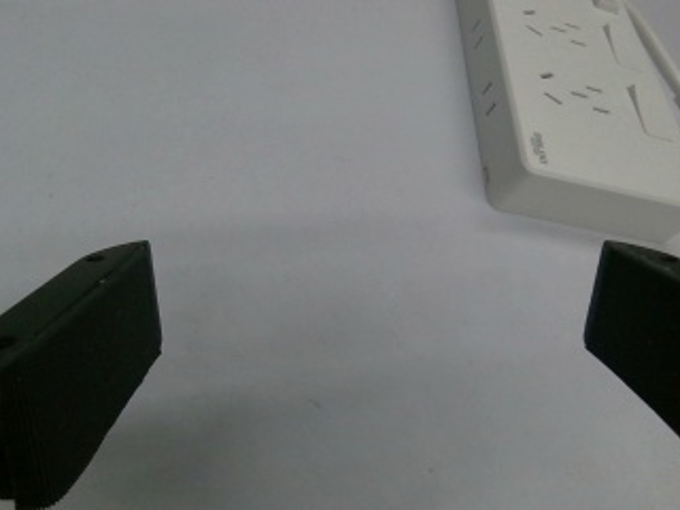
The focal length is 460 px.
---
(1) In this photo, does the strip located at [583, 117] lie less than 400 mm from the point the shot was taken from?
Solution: Yes
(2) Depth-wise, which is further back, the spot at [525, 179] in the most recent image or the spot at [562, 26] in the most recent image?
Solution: The spot at [562, 26] in the most recent image
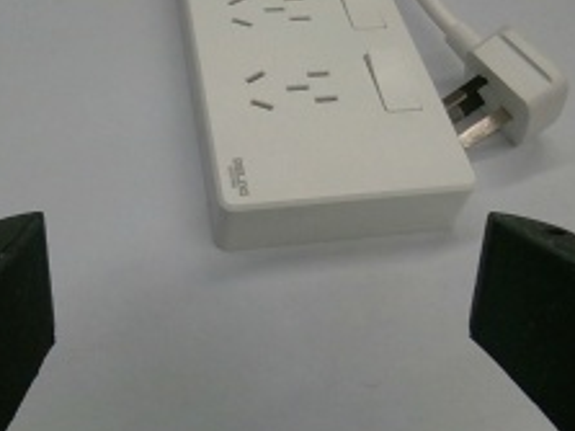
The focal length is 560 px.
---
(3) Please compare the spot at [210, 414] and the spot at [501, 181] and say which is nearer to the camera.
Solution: The spot at [210, 414]
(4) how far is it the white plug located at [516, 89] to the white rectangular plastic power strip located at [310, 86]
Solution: Approximately 73 mm
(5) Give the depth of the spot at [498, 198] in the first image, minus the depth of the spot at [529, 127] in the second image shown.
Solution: -40 mm
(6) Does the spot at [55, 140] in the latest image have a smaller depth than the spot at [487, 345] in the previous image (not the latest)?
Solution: No
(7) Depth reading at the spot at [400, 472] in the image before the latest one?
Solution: Approximately 127 mm
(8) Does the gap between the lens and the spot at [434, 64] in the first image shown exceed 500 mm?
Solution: No
